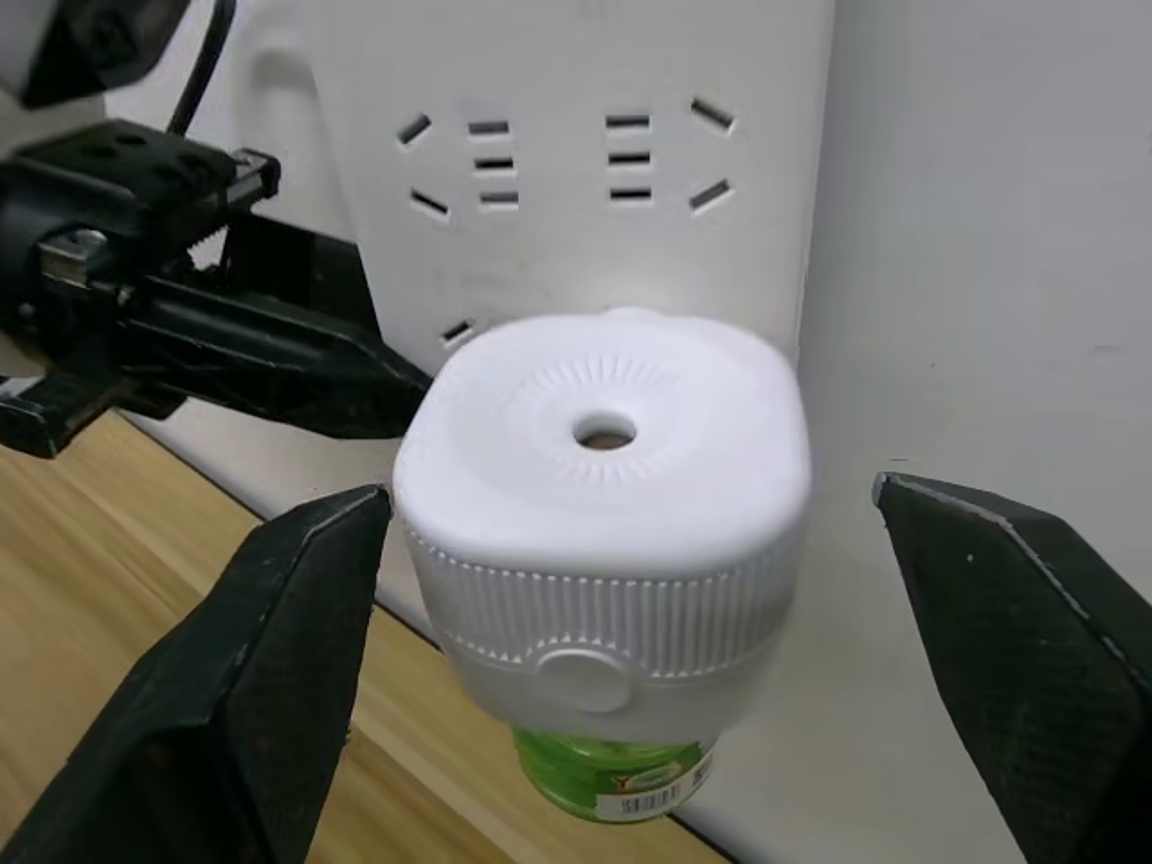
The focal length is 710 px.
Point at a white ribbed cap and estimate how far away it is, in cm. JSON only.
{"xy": [605, 589], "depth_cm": 8.5}
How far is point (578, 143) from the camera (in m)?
0.116
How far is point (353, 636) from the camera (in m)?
0.084
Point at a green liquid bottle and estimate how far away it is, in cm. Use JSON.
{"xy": [605, 782], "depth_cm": 12.3}
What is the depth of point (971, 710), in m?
0.080
